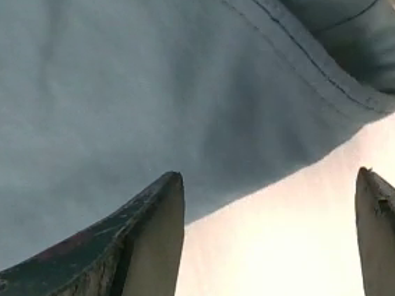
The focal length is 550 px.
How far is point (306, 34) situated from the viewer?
0.464ft

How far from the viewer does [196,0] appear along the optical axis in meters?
0.147

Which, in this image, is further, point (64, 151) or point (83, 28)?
point (64, 151)

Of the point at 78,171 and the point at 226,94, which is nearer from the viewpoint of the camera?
the point at 226,94

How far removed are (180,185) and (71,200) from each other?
6.3cm

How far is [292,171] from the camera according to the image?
0.551ft

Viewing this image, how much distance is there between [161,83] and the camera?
0.163m

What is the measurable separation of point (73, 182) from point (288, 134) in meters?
0.073

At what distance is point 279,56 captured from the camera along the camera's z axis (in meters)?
0.148

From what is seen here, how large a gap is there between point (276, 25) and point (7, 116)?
0.297 feet

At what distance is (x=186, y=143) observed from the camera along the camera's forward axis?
17.0 centimetres

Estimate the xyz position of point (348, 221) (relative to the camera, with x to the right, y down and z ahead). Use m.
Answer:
(0.051, 0.025, 0.183)

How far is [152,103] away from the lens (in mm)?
167

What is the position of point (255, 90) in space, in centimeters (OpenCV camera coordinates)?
(1.7, -1.7, 15.7)

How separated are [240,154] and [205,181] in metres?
0.015

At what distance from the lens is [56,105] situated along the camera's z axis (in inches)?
6.87
